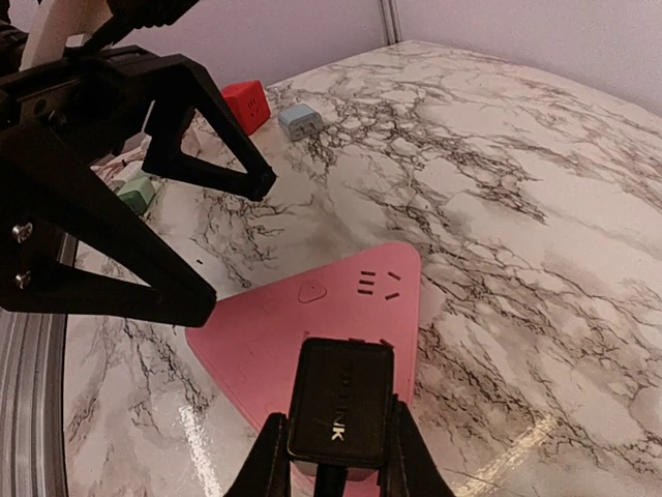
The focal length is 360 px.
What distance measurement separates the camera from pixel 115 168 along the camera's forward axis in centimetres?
51.8

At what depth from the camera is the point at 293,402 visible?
3.42 inches

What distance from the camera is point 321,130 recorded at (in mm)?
414

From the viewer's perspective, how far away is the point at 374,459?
0.244 feet

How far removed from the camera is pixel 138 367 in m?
0.220

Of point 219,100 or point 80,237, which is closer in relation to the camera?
point 80,237

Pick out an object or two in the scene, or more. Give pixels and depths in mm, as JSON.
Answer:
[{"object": "black plug", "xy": [341, 399], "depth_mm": 86}, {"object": "red cube", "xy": [246, 104], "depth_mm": 437}, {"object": "grey-blue adapter", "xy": [298, 119], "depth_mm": 392}]

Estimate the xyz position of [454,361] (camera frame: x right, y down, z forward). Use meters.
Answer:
(0.071, 0.062, 0.177)

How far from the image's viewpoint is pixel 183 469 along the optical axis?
16.1 cm

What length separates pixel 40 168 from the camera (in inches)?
2.67

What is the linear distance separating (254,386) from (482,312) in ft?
0.440

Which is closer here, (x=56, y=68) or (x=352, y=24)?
(x=56, y=68)

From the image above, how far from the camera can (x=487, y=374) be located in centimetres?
16.6

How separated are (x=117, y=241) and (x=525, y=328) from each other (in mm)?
199

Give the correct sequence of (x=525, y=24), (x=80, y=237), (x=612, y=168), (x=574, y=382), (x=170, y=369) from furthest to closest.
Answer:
(x=525, y=24) → (x=612, y=168) → (x=170, y=369) → (x=574, y=382) → (x=80, y=237)

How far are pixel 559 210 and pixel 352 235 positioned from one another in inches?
6.49

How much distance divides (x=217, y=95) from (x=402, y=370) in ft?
0.525

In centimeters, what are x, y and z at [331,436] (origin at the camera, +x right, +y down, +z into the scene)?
(0.2, 4.6, 7.9)
